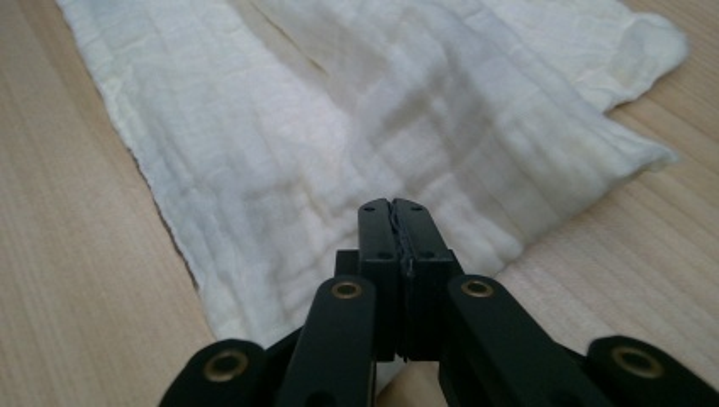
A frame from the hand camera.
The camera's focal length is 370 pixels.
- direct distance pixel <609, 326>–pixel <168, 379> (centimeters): 12.4
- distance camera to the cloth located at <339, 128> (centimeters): 12.2
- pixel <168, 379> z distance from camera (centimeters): 10.2
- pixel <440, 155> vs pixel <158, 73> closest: pixel <440, 155>
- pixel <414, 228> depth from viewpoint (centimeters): 8.4
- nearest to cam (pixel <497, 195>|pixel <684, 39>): pixel <497, 195>
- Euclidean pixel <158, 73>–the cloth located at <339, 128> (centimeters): 8.4
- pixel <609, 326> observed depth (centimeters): 10.2
